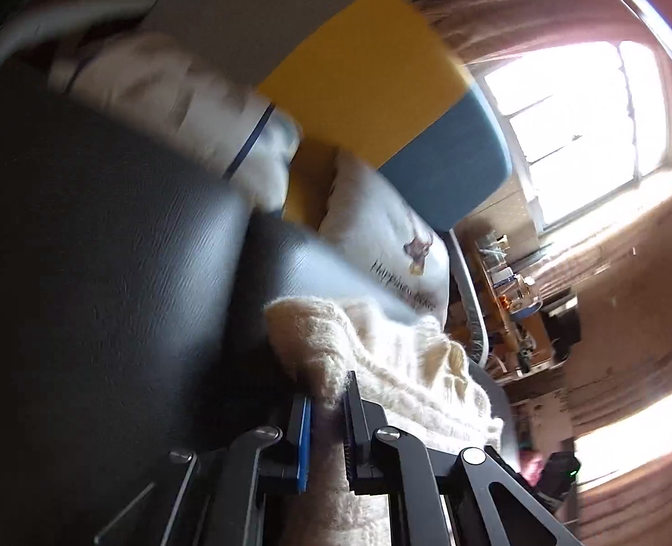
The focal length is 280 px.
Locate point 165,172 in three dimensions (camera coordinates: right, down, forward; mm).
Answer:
(-109, -69, 152)

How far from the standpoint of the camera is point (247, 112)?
41.6 centimetres

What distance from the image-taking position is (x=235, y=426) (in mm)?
115

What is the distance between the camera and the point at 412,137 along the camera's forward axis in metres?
0.688

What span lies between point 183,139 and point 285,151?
203mm

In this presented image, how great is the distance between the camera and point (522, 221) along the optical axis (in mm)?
1317

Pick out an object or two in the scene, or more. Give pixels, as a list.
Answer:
- sweater [394,372]

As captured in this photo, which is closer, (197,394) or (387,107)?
(197,394)

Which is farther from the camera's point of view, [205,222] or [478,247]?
[478,247]

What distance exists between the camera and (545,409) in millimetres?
2002

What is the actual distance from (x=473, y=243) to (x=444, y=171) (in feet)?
2.134

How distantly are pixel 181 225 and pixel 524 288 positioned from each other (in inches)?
62.42

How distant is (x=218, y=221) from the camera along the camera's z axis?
0.545 ft

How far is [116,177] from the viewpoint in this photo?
0.398ft

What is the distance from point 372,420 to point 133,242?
0.453 feet

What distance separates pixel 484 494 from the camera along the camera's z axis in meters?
0.048

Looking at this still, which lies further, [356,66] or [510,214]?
[510,214]

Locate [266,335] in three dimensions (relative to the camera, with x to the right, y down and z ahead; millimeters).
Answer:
(-40, 36, 157)
